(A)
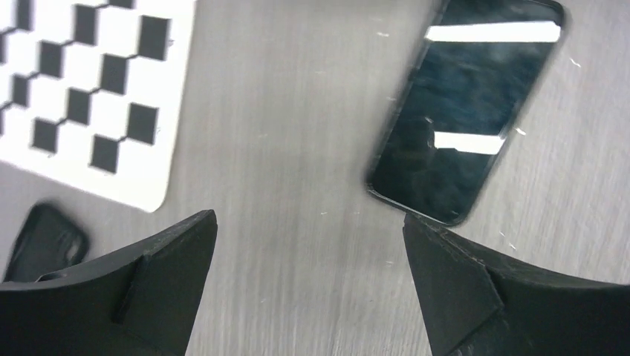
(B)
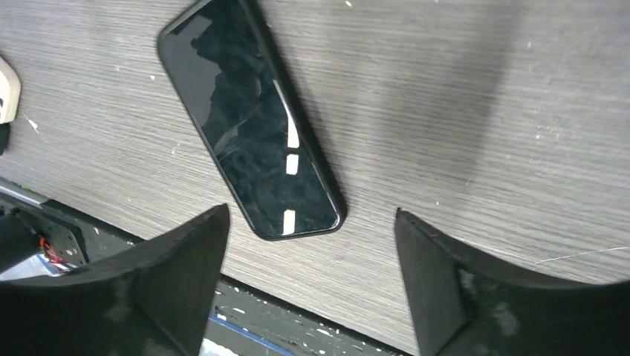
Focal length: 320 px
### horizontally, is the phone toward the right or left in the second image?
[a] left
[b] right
a

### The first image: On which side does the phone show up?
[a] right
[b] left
a

